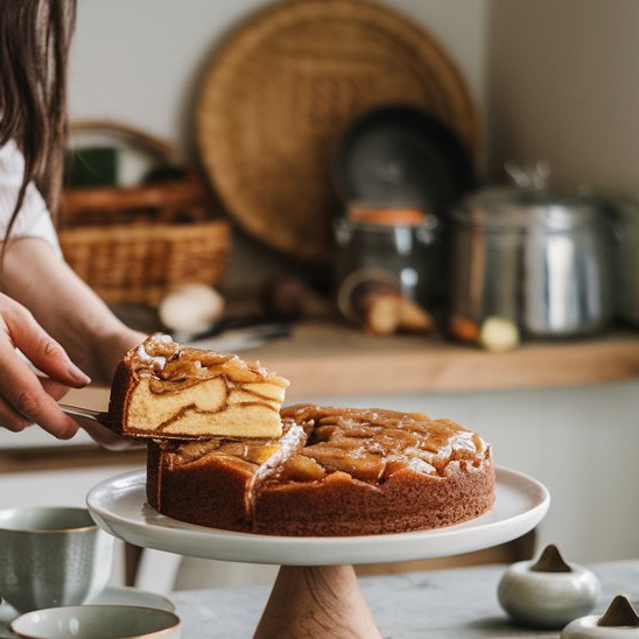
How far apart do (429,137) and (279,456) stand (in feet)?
6.29

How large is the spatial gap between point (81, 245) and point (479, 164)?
3.31 feet

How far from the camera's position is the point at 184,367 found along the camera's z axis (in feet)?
3.93

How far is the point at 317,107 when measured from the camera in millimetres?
3000

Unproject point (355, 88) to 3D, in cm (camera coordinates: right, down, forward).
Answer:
(7, -45, 303)

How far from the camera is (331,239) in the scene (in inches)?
118

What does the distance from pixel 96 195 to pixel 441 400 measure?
689 millimetres

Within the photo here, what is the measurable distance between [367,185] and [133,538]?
195 centimetres

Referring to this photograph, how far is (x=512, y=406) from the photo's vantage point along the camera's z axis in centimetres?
256

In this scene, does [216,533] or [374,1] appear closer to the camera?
[216,533]

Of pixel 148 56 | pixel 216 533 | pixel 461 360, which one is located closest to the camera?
pixel 216 533

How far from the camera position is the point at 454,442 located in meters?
1.18

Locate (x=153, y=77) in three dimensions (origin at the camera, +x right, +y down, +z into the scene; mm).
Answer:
(-320, -464, 2958)

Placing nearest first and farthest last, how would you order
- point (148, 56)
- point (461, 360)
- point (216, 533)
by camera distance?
point (216, 533), point (461, 360), point (148, 56)

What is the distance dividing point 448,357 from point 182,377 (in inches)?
51.9

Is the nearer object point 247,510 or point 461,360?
point 247,510

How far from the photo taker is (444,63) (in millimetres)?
3063

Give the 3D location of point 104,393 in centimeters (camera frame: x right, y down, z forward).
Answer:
(-18, 6, 131)

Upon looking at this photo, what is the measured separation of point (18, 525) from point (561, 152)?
1.88 m

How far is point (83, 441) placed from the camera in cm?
232

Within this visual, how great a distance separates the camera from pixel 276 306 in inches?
107

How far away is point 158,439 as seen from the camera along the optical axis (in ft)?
3.86
